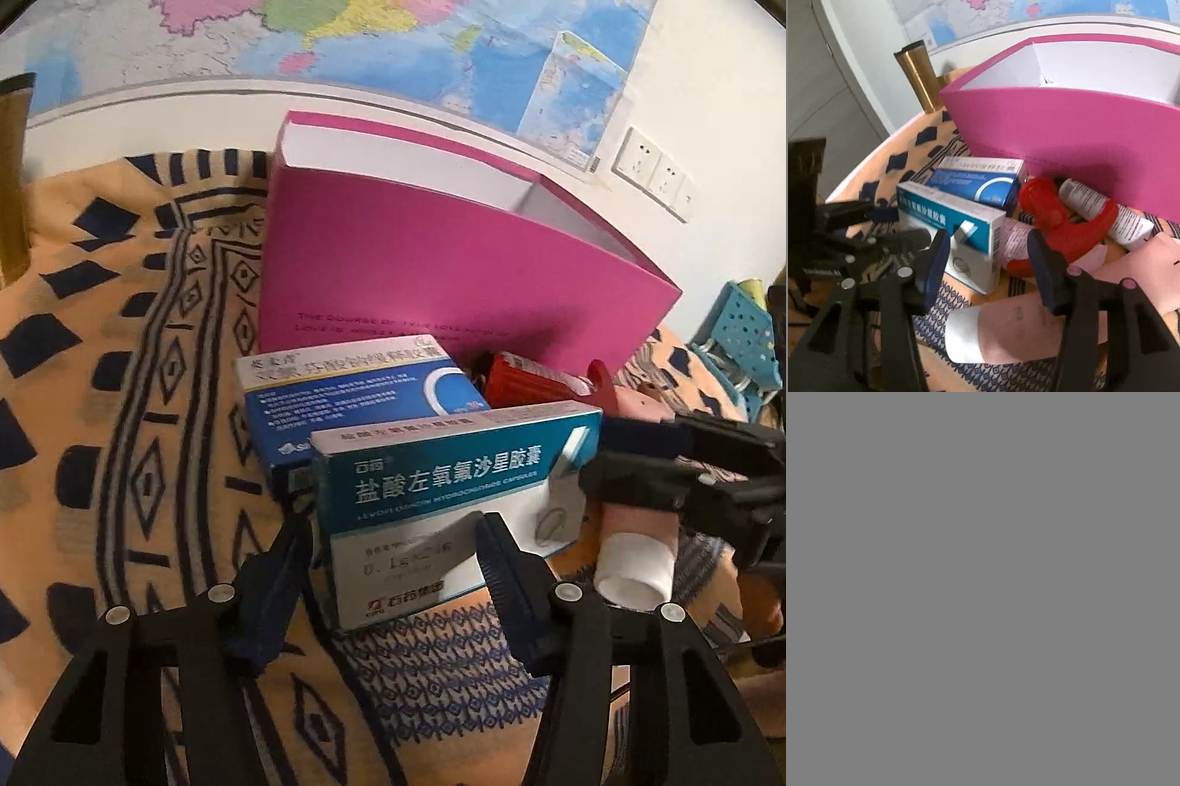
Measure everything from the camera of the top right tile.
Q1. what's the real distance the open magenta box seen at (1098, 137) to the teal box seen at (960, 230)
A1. 11.6 cm

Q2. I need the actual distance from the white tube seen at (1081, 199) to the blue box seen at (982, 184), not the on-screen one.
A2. Roughly 9.4 cm.

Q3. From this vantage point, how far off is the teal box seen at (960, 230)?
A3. Looks like 13.3 cm.

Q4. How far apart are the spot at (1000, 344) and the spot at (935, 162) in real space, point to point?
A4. 26.3 cm

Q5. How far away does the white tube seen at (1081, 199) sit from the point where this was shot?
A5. 15.0 cm from the camera.

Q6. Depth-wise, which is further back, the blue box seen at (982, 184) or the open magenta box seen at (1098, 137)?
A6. Looks like the blue box.

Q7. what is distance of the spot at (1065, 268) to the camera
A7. Estimated at 8.0 cm.

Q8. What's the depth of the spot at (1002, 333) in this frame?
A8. It's about 9.0 cm away.

